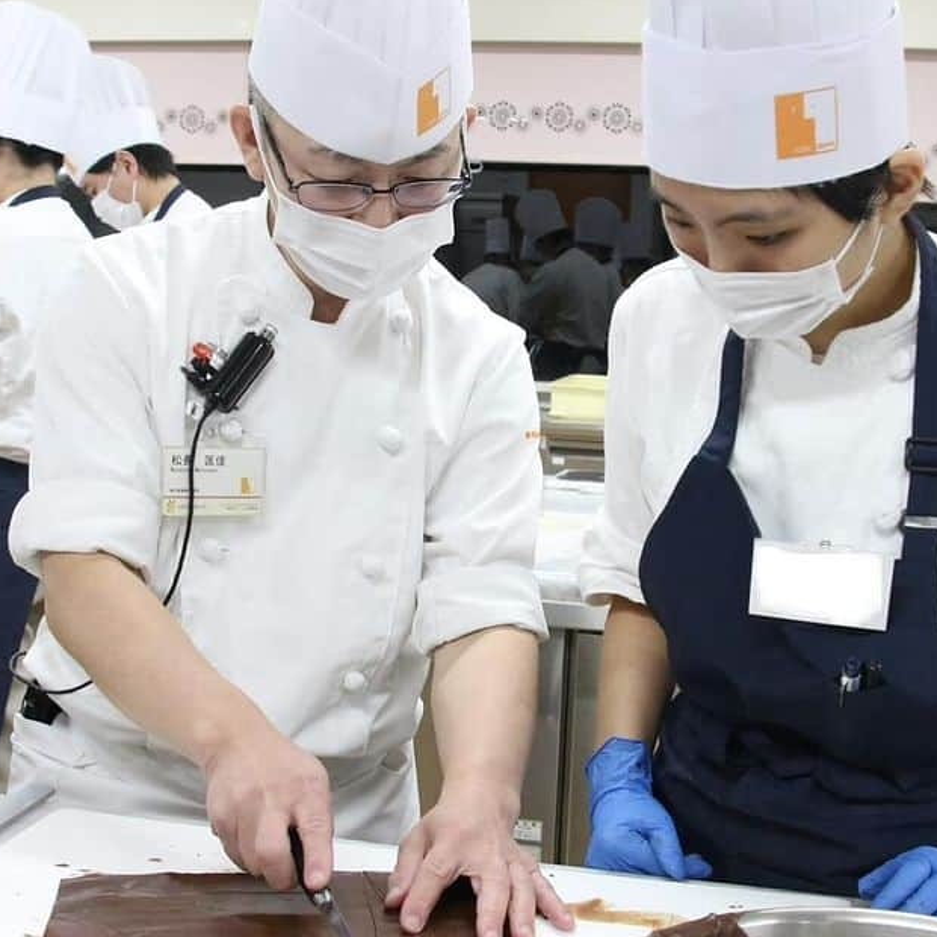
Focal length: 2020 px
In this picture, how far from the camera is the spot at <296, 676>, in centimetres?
167.2 centimetres
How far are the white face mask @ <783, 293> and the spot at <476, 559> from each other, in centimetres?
35.0 centimetres
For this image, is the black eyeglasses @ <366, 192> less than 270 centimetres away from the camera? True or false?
true
